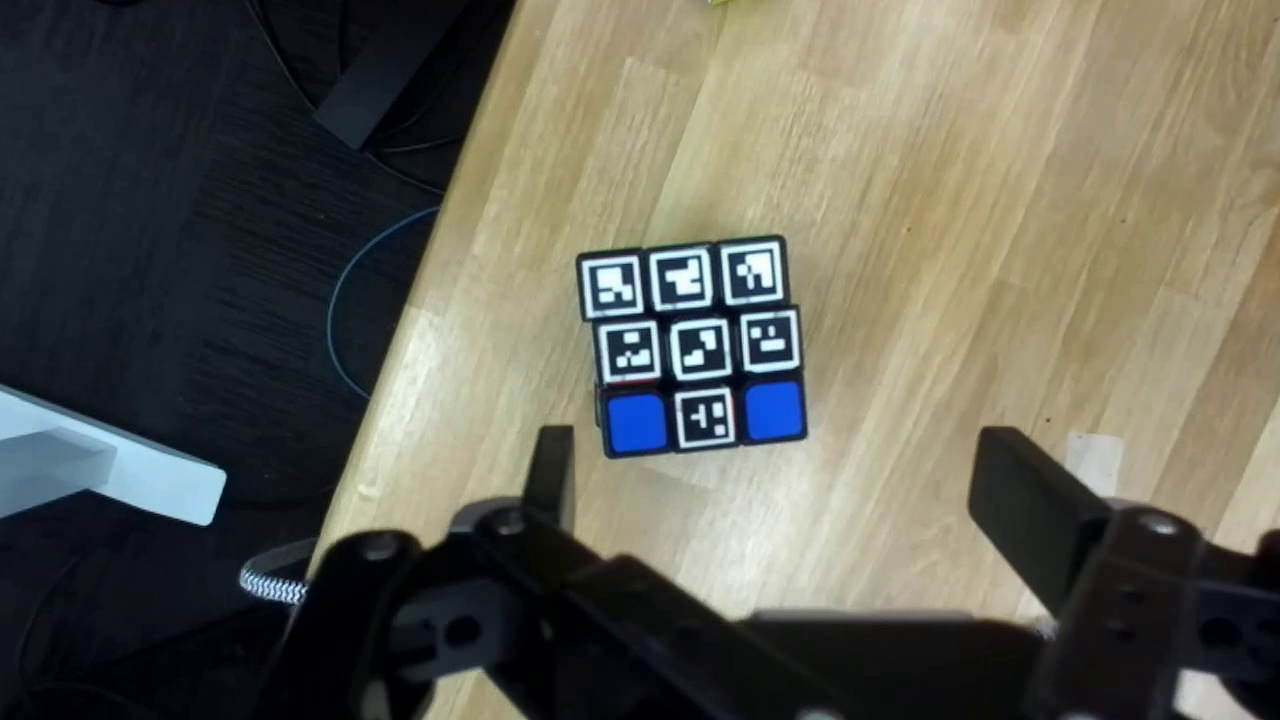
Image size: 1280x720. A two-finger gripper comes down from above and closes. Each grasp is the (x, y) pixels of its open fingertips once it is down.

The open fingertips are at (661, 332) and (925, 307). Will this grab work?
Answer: No

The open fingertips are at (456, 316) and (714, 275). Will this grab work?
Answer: No

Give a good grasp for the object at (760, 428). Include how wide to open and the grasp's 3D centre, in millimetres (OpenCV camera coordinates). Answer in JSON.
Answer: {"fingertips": [[557, 357], [818, 324]], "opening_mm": 79, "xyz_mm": [14, -7, 222]}

